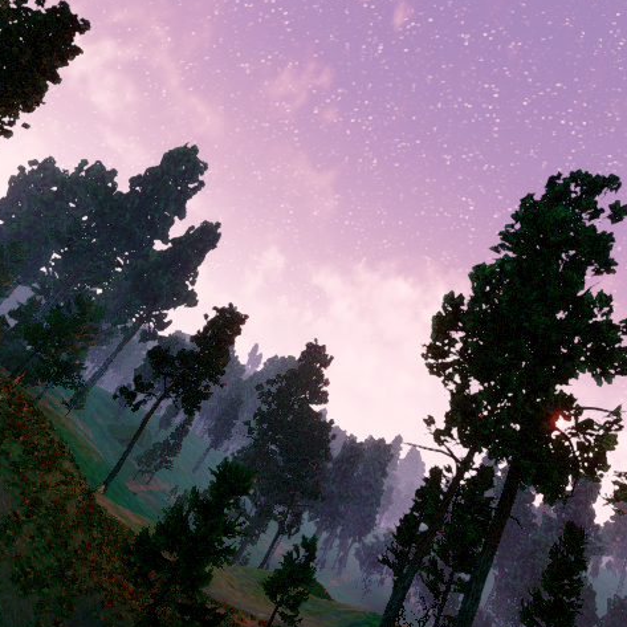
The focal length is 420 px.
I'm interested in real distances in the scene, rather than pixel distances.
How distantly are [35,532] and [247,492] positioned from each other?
841 cm

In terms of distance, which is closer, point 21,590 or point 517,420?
point 21,590

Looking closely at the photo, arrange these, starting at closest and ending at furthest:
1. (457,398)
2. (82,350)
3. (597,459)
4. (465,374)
(597,459) < (457,398) < (465,374) < (82,350)

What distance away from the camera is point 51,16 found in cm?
3786

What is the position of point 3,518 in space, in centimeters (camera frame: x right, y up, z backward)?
(-1122, -752, -1695)

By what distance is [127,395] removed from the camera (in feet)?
162

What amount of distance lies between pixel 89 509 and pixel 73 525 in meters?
2.09

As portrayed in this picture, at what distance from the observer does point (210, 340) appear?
52529 mm

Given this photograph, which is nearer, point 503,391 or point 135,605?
point 135,605

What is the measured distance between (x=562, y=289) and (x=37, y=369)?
59.1m

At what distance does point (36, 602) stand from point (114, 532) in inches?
339

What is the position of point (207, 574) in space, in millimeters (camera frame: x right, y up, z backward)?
(-3989, -10171, -17310)

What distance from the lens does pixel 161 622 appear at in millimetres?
16575

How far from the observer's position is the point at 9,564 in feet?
53.8

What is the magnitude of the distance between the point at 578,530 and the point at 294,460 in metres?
50.1

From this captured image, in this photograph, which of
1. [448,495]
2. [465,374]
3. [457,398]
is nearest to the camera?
[457,398]

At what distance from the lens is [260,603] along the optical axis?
42953 mm

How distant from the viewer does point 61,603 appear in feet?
58.8

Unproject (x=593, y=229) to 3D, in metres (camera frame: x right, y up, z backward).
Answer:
(22.51, 6.68, -31.76)

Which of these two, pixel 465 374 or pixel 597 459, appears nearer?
pixel 597 459

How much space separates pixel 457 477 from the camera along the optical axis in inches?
1096

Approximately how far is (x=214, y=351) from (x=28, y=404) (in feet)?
99.4

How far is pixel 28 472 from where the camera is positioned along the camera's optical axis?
773 inches
